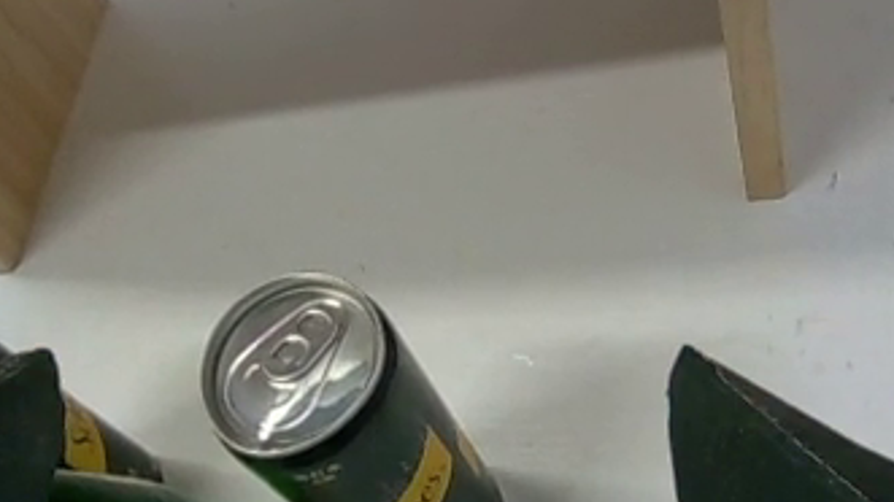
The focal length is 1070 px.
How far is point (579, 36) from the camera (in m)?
0.510
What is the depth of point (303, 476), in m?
0.283
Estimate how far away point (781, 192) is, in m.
0.423
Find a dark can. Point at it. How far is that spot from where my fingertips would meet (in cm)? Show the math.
Where the fingertips would meet: at (359, 383), depth ~ 14.9 cm
Dark can: at (349, 433), depth ~ 27.5 cm
Ahead = object depth - fingertip depth = 27.5 - 14.9 = 12.6 cm
Right of the fingertips ~ -0.7 cm
Down from the fingertips ~ 2.9 cm
Straight-line distance = sqrt(ahead**2 + right**2 + down**2) = sqrt(12.6**2 + (-0.7)**2 + 2.9**2) = 12.9 cm
